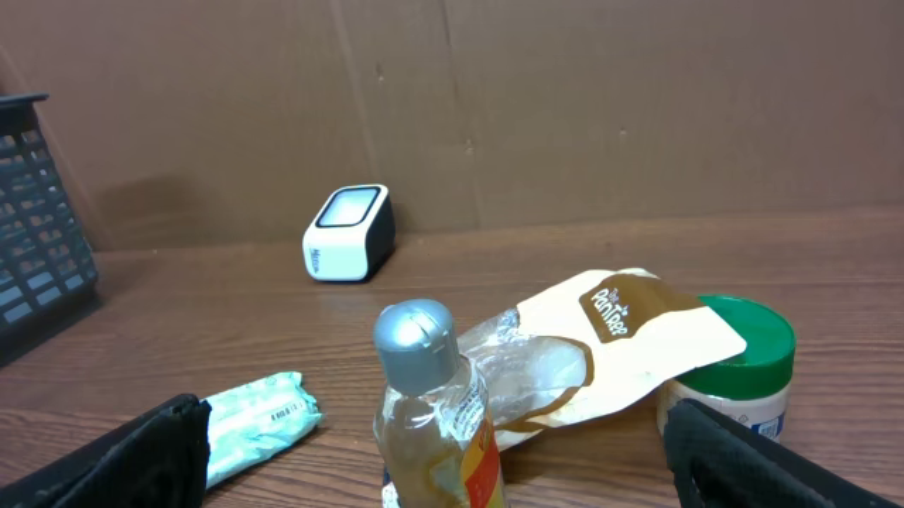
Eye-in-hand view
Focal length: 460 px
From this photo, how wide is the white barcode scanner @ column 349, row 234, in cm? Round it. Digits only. 12
